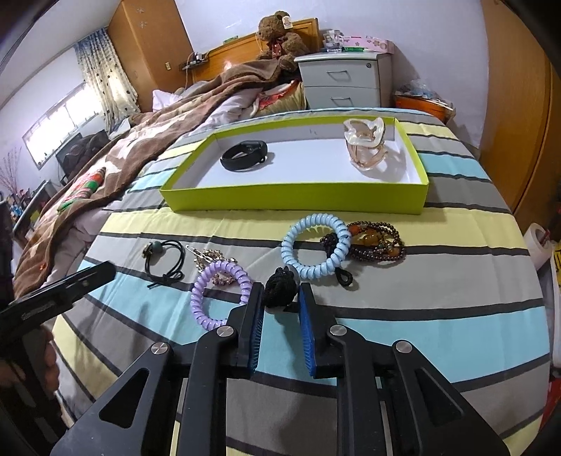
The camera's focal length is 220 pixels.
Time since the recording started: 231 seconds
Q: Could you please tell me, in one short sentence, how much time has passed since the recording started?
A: 231 seconds have passed since the recording started.
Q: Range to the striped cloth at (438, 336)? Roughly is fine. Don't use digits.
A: Ten centimetres.
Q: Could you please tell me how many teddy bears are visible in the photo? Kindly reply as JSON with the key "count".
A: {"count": 1}
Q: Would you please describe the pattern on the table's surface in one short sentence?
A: It has stripes in yellow, grey, light blue and black.
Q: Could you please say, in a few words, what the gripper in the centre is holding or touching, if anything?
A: A small, dark object
